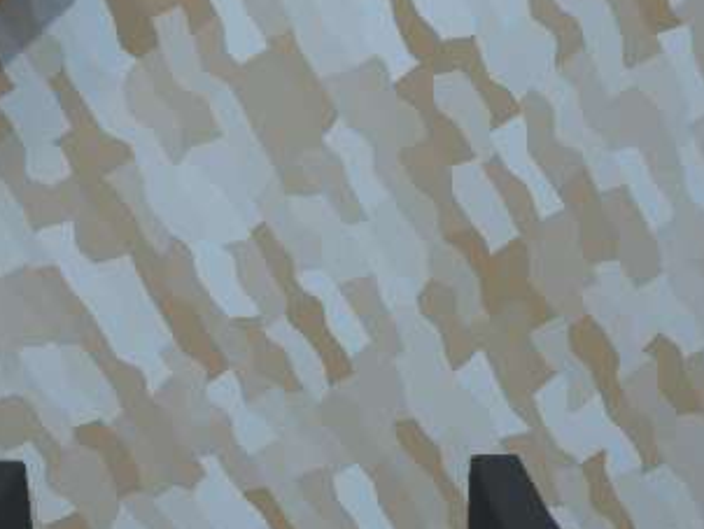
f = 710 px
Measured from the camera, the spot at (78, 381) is 0.23 meters away.
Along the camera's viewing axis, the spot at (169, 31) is 0.21 meters out.
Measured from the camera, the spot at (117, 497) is 0.25 meters away.
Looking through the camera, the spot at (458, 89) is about 0.22 meters away.
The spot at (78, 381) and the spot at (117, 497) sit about 0.04 meters from each other.
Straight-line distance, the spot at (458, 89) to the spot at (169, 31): 0.09 meters.
